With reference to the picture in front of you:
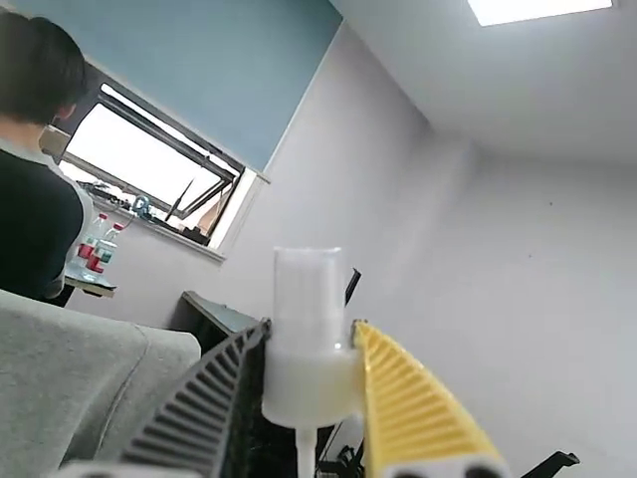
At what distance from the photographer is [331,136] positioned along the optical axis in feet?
8.330

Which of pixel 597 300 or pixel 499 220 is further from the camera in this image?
pixel 499 220

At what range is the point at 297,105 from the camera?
226.9 centimetres

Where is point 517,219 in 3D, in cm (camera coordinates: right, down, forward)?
(111.0, -11.5, 253.5)

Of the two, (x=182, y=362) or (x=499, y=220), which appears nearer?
(x=182, y=362)

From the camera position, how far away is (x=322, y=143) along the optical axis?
8.232 ft

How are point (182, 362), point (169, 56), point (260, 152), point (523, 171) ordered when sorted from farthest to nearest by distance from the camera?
point (523, 171) > point (260, 152) > point (169, 56) > point (182, 362)

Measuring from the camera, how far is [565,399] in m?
2.026

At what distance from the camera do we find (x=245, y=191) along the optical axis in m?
2.264

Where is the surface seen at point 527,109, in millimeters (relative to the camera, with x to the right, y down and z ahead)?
(1049, -663, 2284)

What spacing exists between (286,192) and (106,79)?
100.4 centimetres

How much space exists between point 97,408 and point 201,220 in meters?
1.716

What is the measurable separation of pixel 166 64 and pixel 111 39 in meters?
0.213

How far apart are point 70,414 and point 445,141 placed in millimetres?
2814

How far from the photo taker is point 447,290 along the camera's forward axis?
2593 millimetres

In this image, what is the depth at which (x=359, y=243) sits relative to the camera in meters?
2.896

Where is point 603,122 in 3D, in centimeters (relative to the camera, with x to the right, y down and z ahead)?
(133.3, -54.9, 211.4)

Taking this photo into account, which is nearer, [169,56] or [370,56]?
[169,56]

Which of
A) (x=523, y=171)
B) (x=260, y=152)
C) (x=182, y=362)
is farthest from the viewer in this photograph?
(x=523, y=171)

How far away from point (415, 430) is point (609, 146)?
2.645 meters

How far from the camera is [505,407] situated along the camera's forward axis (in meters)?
2.161

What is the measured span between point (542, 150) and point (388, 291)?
1.196 m

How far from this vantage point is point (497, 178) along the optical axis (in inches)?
107.15
